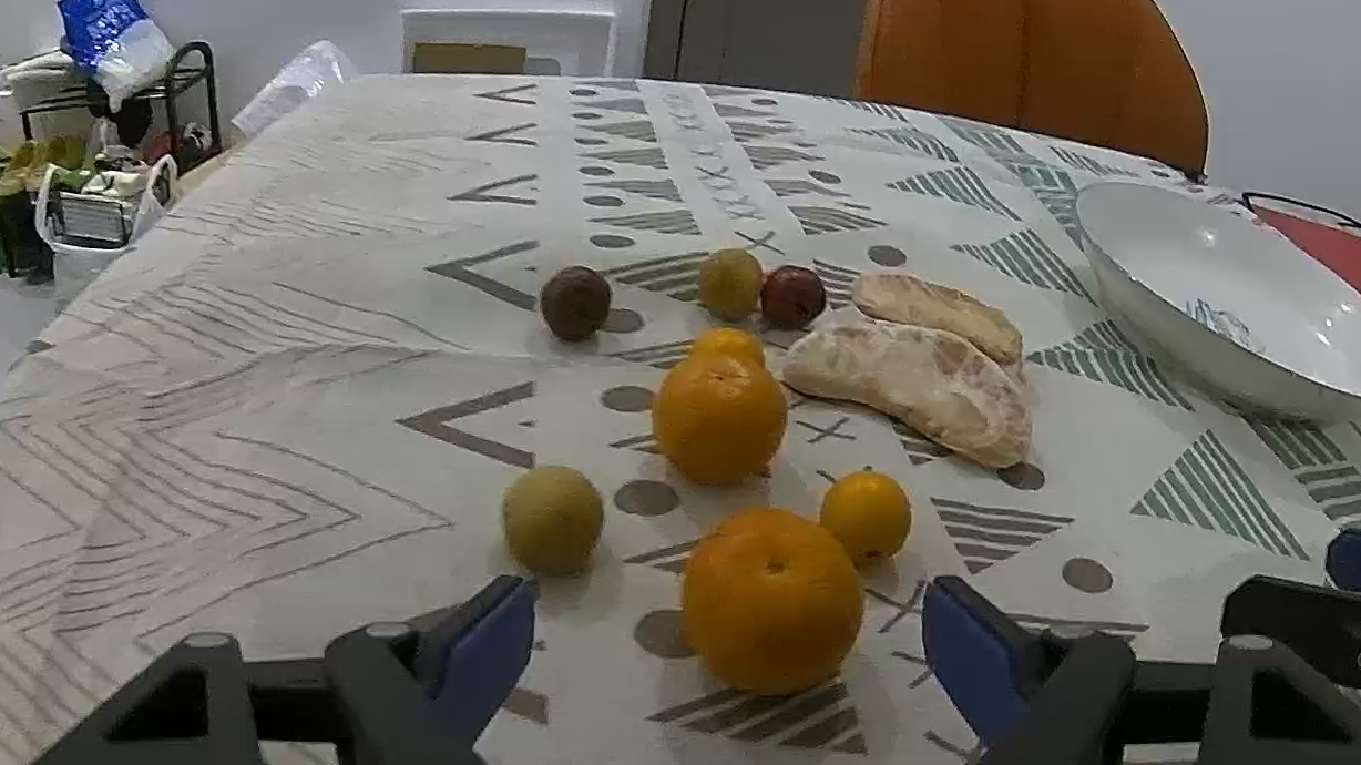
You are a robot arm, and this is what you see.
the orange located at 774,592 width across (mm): 40
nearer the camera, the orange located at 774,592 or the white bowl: orange
